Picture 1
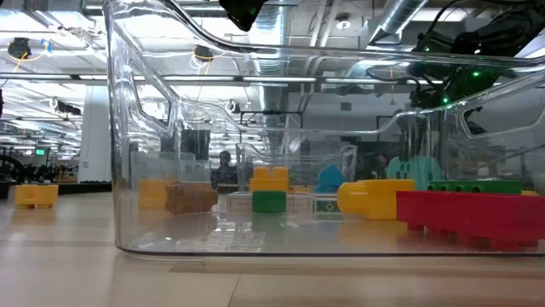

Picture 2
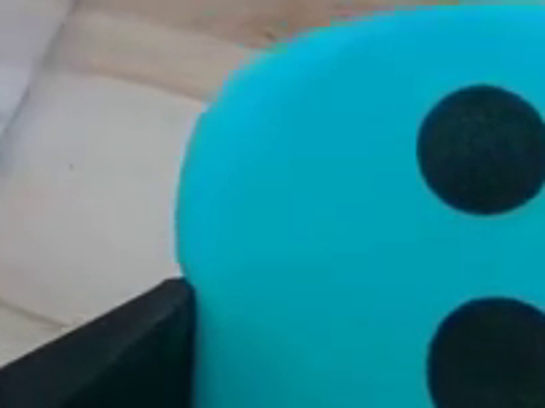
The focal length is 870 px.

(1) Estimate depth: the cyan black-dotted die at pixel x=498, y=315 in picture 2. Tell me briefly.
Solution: 3.9 in from the camera.
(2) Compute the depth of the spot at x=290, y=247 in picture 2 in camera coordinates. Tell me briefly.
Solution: 4.2 in or so.
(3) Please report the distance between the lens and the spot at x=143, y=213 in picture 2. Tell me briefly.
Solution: Around 8.4 in.
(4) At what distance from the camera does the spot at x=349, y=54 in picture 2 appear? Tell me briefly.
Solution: Maybe 4.5 in.
